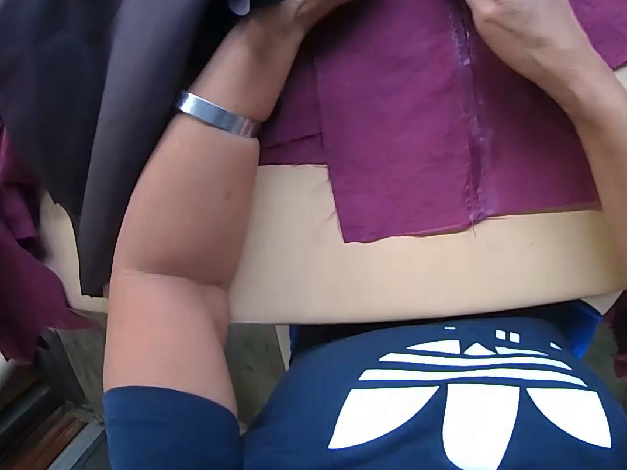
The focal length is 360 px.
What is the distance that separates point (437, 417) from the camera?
173mm

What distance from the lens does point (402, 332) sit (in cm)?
23.2

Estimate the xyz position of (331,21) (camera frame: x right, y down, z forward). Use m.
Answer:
(0.004, -0.134, 0.198)

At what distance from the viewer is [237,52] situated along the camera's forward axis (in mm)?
171

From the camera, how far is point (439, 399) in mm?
176

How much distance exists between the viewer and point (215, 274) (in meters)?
0.225

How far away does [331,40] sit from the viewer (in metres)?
0.202

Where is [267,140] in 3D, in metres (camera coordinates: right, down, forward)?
(-0.032, -0.061, 0.227)

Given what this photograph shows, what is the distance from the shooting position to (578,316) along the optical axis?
0.315 m

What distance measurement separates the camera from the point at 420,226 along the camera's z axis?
0.221m

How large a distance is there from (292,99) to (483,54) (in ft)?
0.406

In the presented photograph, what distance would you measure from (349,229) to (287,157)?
0.062m

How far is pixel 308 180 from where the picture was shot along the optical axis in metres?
0.231

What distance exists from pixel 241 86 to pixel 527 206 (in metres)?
0.191

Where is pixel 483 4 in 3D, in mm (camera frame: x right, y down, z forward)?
(83, -123, 144)
